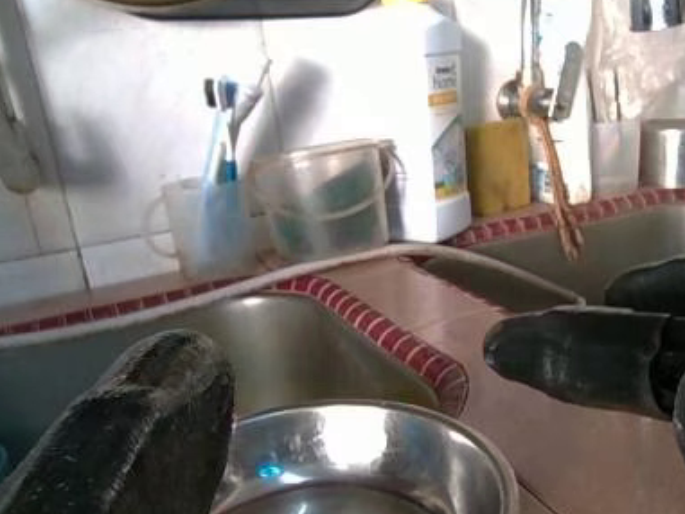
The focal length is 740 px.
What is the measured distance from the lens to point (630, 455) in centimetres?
28.7

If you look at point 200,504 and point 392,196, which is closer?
point 200,504

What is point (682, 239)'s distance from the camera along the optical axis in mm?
769

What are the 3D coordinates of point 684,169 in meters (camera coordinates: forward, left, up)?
(0.780, -0.377, 0.097)

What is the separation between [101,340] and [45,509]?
0.547 m

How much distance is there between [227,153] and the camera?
612mm

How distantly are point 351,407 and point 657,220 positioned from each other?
578mm

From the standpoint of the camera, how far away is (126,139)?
2.135 ft

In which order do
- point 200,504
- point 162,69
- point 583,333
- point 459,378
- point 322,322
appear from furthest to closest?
point 162,69, point 322,322, point 459,378, point 583,333, point 200,504

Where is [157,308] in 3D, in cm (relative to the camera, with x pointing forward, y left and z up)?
(58.6, 14.6, -4.1)

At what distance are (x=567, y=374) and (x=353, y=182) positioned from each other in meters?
0.413

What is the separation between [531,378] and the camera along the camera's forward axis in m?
0.219

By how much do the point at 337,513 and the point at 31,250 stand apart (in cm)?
45.7

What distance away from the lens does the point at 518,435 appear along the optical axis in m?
0.315

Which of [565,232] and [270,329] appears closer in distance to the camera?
[270,329]

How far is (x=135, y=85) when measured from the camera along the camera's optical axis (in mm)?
645

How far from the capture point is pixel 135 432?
71 mm

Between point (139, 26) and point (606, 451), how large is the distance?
0.522 metres

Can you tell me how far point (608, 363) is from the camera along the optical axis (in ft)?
0.627

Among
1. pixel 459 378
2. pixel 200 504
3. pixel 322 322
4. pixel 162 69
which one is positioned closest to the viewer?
pixel 200 504

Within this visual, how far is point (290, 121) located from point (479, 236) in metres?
0.209

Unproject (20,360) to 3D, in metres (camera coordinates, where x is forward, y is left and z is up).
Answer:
(0.564, 0.243, -0.079)

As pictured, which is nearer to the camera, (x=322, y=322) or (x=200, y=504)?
(x=200, y=504)
